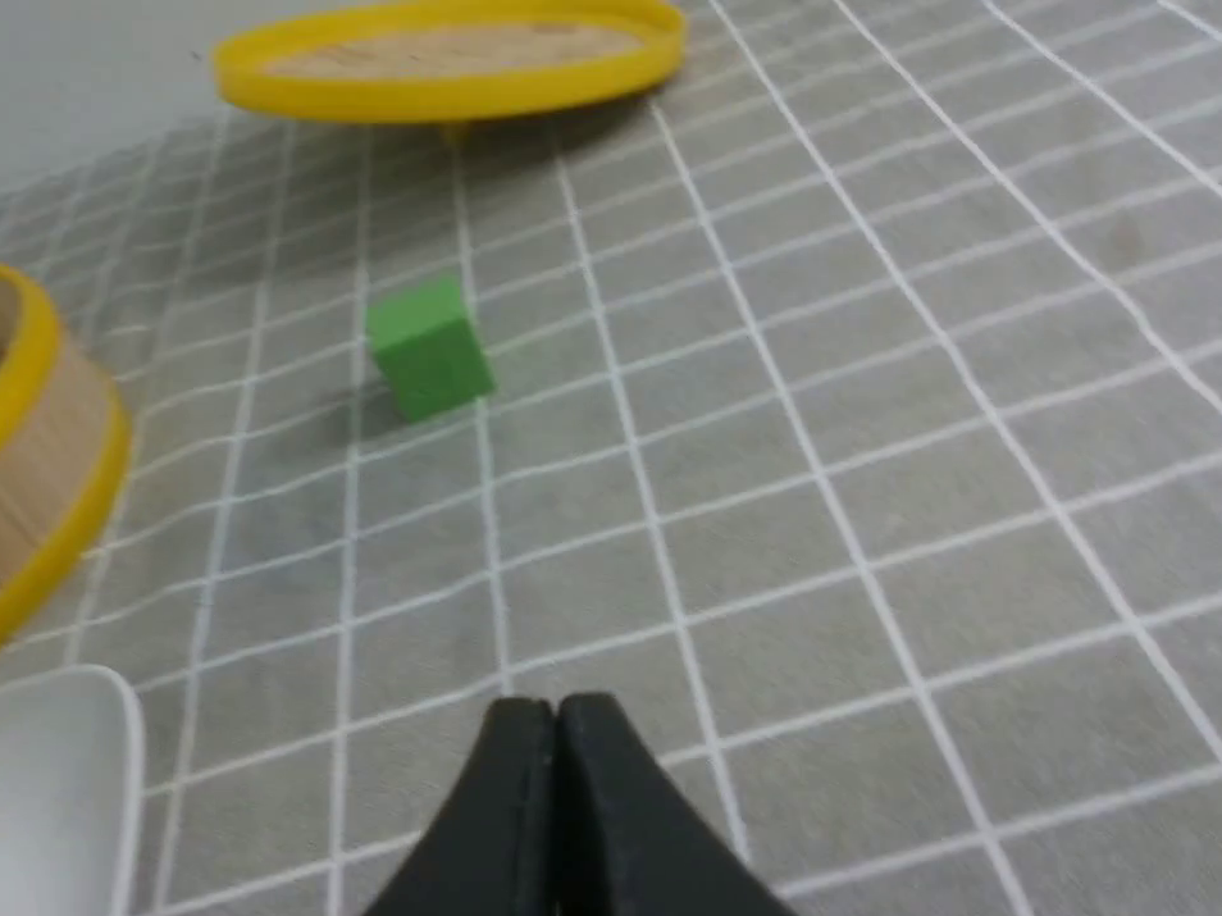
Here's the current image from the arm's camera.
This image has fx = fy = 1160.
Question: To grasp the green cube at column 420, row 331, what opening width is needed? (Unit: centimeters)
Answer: roughly 4 centimetres

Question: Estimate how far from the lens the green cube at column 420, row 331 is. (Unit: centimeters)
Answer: roughly 41 centimetres

